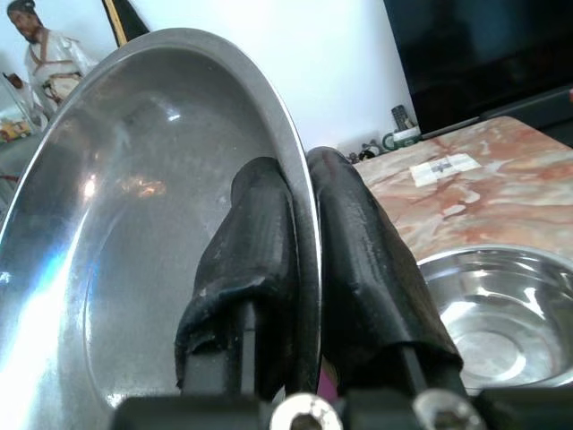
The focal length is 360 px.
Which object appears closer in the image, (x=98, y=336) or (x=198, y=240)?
(x=198, y=240)

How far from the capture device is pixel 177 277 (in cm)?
13.9

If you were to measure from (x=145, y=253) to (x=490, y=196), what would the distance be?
17.55 inches

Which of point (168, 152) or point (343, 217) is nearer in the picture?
point (343, 217)

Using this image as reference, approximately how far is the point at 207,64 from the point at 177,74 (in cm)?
2.6

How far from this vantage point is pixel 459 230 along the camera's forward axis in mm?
416

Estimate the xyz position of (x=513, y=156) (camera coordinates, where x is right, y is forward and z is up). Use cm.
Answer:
(34.7, 54.7, 8.4)

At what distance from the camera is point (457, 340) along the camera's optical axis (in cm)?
25.5

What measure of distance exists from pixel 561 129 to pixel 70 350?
1.09 metres

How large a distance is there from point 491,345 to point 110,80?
10.74 inches

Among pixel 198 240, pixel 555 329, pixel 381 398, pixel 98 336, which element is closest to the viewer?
pixel 381 398

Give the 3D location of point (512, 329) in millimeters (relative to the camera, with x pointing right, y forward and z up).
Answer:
(152, 240, -79)

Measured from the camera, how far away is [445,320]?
0.27m

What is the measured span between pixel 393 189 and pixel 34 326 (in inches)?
21.28

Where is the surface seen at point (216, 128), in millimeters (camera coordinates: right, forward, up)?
(-25, 132, 30)

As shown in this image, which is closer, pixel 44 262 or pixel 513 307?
pixel 44 262

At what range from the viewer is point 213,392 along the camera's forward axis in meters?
0.07

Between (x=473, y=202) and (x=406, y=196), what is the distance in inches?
4.45

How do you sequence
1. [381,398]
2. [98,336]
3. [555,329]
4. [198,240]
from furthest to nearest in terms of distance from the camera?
1. [555,329]
2. [98,336]
3. [198,240]
4. [381,398]

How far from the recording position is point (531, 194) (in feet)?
1.40

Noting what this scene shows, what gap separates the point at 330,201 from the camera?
0.07 metres

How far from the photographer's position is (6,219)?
179mm

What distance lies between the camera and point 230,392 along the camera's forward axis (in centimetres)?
6.4
